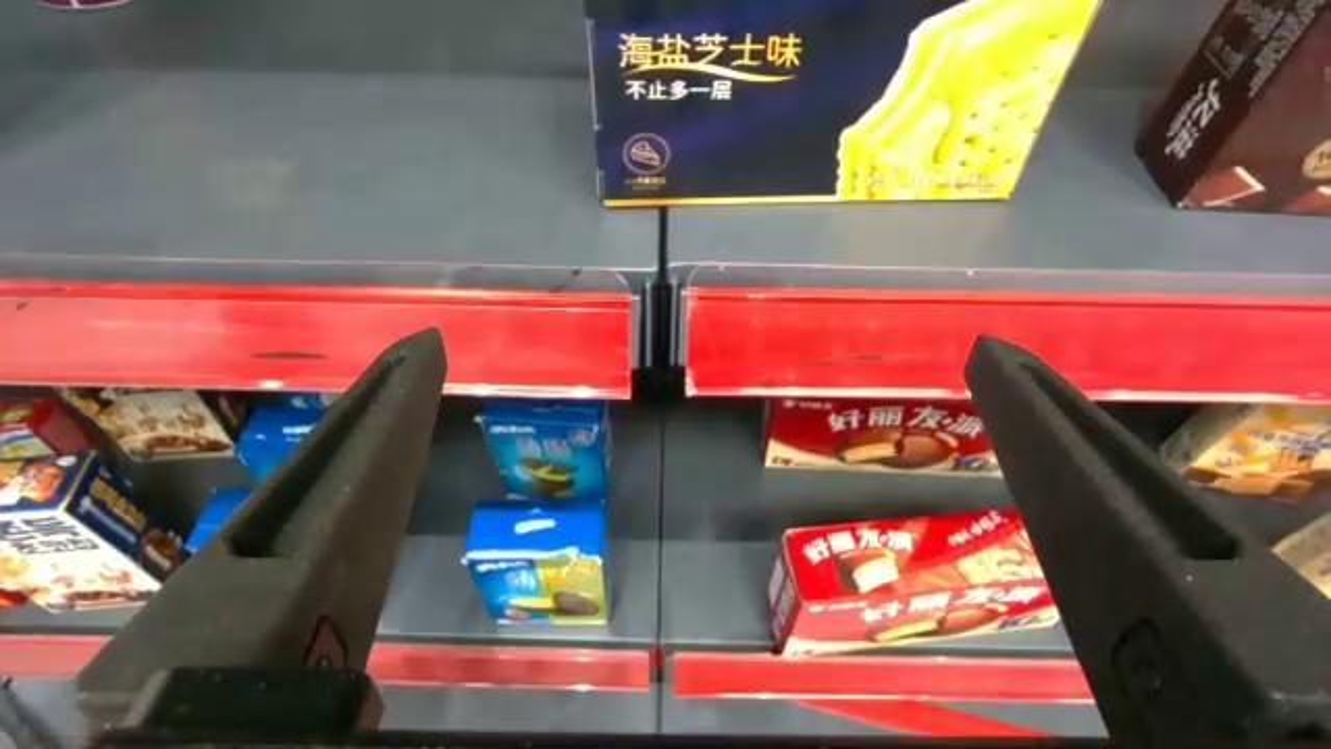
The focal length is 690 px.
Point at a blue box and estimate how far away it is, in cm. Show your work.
Pixel: (533, 558)
Edge pixels: (464, 562), (604, 562)
Size in the image = 604 - 464 = 140 px
Real size ≈ 10.2 cm
Distance from the camera = focal length × real size / size in the image = 690 × 10.2 / 140 = 50.3 cm
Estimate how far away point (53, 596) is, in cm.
58.8
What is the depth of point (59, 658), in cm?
60.4
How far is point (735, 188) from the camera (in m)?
0.27
